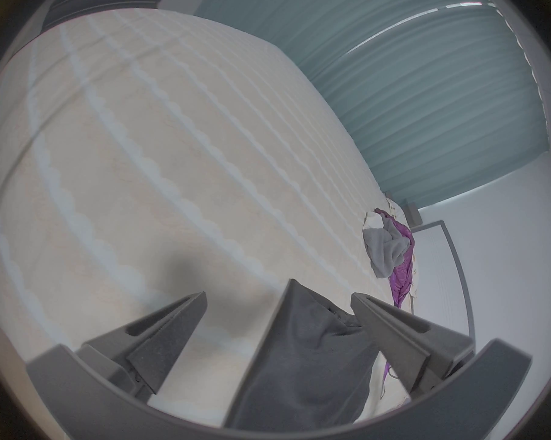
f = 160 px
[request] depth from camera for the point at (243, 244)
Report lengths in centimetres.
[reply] About 16.4 centimetres
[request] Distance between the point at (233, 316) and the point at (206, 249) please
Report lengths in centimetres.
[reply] About 6.8 centimetres
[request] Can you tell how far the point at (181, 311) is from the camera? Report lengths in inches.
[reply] About 2.6 inches
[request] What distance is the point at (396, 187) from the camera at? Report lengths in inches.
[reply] About 54.9 inches
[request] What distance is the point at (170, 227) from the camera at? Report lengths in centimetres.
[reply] About 12.1 centimetres
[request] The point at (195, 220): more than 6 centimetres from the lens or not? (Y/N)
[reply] Y
